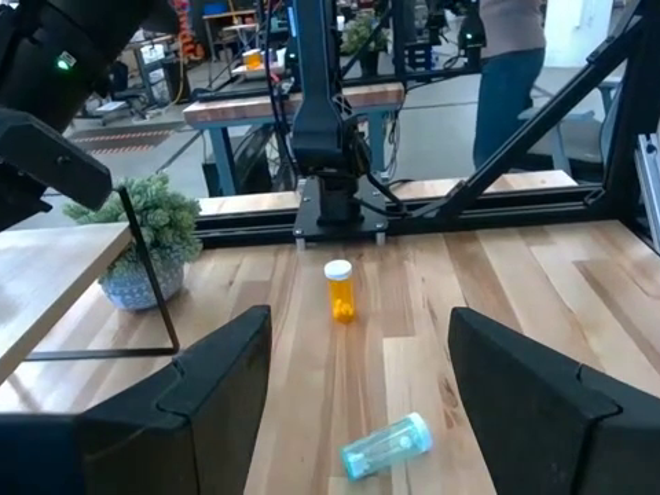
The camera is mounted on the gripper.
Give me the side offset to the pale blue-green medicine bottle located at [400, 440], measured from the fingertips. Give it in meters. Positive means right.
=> 0.040
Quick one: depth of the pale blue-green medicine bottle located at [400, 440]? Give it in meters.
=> 0.315
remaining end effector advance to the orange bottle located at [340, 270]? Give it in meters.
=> 0.307
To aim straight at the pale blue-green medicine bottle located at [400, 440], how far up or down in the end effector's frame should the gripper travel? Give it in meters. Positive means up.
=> -0.179
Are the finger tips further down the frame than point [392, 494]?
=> no
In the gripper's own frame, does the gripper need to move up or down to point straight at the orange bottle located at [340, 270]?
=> down
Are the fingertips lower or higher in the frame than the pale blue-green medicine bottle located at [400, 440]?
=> higher
